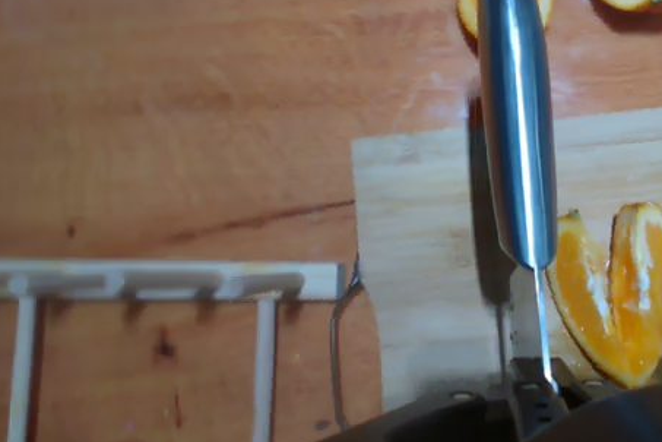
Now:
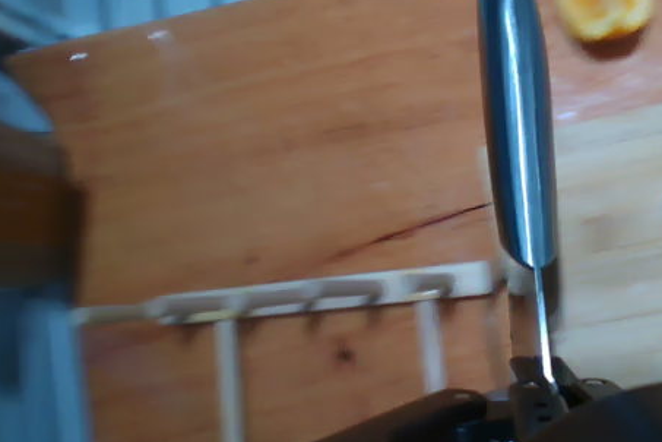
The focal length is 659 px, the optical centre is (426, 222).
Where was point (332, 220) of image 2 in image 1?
[174, 196]
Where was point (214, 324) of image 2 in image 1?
[15, 302]
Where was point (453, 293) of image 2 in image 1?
[300, 295]
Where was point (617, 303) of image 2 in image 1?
[471, 325]
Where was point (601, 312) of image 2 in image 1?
[453, 333]
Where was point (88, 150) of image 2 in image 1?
out of view
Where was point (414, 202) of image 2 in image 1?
[271, 189]
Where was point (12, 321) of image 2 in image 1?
out of view
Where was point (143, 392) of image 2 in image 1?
out of view
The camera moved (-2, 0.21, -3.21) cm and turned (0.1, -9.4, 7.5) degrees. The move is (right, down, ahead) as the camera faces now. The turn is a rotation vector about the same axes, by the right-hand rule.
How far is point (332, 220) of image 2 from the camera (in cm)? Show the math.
In image 1: (174, 196)
Lens distortion: small
With the camera's turn undone = (174, 196) rotated by (-0.1, 9.4, -7.5) degrees = (290, 223)
Disparity in x = 290 - 332 = -42 px
Pixels from centre = 290 - 426 = -136 px
Depth = (focal length × move right - pixels from centre × move ahead) / disparity = (659 × (-2) - (-136) × (-3.21)) / (-42) = (-1318 - 436.56) / (-42) = -1754.56 / (-42) = 41.8 cm
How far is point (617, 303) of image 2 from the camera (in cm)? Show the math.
In image 1: (471, 325)
Lens distortion: small
With the camera's turn undone = (471, 325) rotated by (-0.1, 9.4, -7.5) degrees = (595, 315)
Disparity in x = 595 - 617 = -22 px
Pixels from centre = 595 - 426 = 169 px
Depth = (focal length × move right - pixels from centre × move ahead) / disparity = (659 × (-2) - 169 × (-3.21)) / (-22) = (-1318 - (-542.49)) / (-22) = -775.51 / (-22) = 35.3 cm
